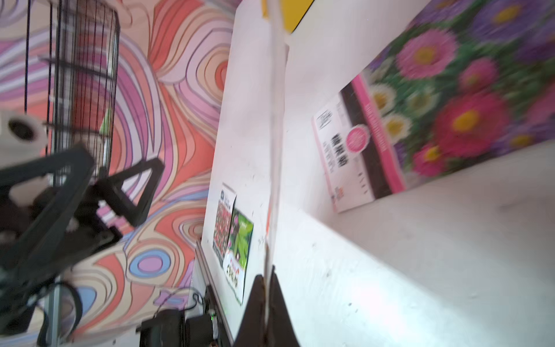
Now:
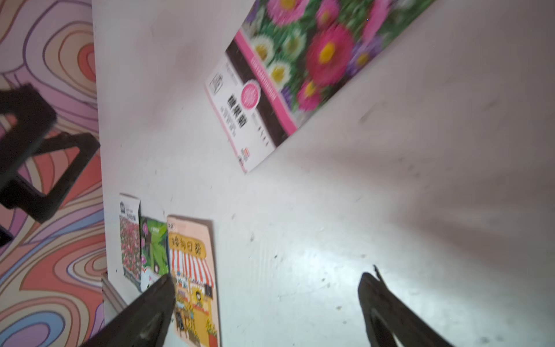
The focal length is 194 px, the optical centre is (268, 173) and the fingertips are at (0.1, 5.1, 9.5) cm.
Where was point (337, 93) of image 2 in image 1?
[470, 168]
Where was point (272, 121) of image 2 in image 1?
[376, 172]
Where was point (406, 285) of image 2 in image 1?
out of view
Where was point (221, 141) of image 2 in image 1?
[317, 172]
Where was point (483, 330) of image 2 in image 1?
out of view
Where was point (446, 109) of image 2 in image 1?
out of view
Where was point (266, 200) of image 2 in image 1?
[353, 246]
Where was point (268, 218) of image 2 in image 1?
[350, 263]
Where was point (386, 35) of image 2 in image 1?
out of view
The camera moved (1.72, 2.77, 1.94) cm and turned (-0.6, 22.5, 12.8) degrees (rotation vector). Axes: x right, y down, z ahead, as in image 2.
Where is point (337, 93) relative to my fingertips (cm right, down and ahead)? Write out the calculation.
Same point in image 1: (470, 168)
Lens distortion: small, but non-square pixels can throw off triangulation
Depth: about 14.1 cm
Right of the camera: about 5.0 cm
Down from the camera: about -5.4 cm
From the fingertips = (right, down, depth) - fingertips = (5.0, -5.4, 14.1) - (0.1, 5.1, 9.5) = (4.9, -10.5, 4.6) cm
Between the fingers? no
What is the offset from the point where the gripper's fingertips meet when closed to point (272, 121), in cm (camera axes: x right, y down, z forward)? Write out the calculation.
Same point in image 1: (376, 172)
Lens distortion: small, but non-square pixels can throw off triangulation
Depth: about 17.6 cm
Right of the camera: about 0.3 cm
Down from the camera: about -4.4 cm
From the fingertips = (right, down, depth) - fingertips = (0.3, -4.4, 17.6) - (0.1, 5.1, 9.5) = (0.2, -9.5, 8.1) cm
Between the fingers? no
